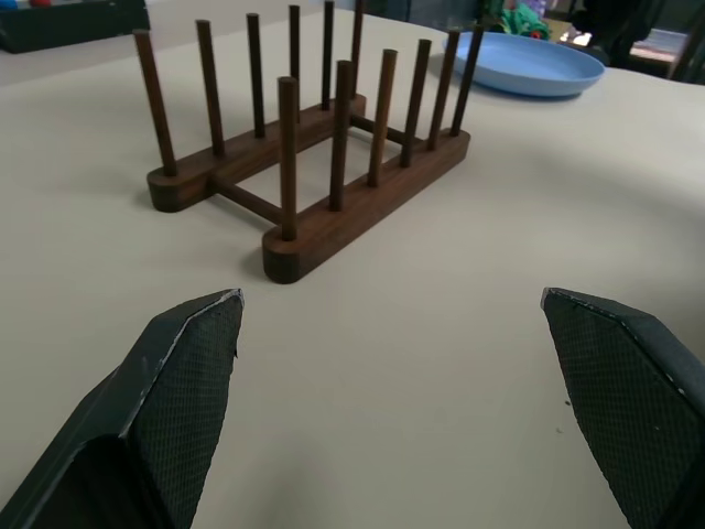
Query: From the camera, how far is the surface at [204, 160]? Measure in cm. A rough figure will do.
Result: The surface at [204, 160] sits 29 centimetres from the camera.
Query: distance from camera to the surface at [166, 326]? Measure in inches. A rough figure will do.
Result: Looking through the camera, the surface at [166, 326] is about 3 inches away.
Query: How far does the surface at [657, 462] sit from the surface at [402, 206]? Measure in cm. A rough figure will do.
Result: The segment joining the surface at [402, 206] and the surface at [657, 462] has a length of 24 centimetres.
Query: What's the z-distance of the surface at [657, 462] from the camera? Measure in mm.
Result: From the lens, the surface at [657, 462] is about 65 millimetres away.
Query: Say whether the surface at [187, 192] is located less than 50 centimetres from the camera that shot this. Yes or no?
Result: yes
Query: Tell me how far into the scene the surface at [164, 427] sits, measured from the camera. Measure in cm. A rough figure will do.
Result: The surface at [164, 427] sits 6 centimetres from the camera.
